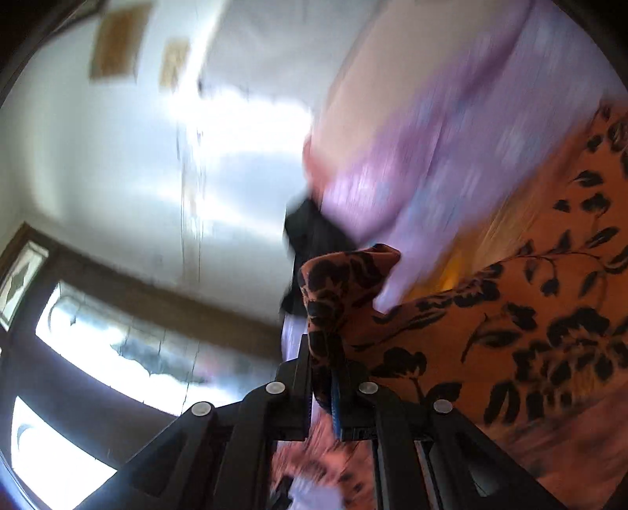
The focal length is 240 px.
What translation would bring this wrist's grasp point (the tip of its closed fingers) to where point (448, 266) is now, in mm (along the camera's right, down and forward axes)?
(149, -48, 120)

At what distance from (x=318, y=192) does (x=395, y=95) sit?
28.7cm

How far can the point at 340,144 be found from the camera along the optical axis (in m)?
0.413

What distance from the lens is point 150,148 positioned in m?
0.638

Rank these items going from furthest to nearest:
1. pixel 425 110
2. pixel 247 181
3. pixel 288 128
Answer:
pixel 247 181
pixel 288 128
pixel 425 110

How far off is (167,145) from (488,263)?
945mm

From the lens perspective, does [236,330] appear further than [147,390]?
Yes

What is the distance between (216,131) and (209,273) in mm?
734

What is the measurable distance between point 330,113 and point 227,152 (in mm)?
416

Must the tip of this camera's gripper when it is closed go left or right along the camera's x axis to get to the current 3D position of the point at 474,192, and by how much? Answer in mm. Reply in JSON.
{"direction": "right", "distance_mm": 196}

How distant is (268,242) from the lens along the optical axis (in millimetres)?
982

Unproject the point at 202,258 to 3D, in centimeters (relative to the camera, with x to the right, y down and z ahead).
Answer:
(-56.2, -8.5, 107.4)

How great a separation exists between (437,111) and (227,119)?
59.9 cm

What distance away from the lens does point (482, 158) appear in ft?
0.767

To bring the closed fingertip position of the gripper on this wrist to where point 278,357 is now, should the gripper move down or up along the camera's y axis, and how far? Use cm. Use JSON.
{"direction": "down", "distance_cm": 37.0}

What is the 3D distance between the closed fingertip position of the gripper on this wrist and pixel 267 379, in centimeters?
105.9

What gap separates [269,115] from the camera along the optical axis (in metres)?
0.584

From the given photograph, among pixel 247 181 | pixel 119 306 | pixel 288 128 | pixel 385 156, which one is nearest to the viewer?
pixel 385 156

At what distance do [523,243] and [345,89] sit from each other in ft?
1.376

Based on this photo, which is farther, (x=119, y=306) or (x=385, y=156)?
(x=119, y=306)

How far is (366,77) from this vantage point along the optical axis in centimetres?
31.9

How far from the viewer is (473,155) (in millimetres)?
247

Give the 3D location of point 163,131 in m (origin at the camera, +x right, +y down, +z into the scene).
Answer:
(-0.535, -0.501, 0.594)

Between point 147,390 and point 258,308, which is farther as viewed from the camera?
point 258,308

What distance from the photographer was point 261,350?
1.128 meters

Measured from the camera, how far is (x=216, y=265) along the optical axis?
111.0 cm

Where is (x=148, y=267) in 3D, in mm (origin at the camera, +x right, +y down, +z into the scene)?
(-943, -47, 1102)
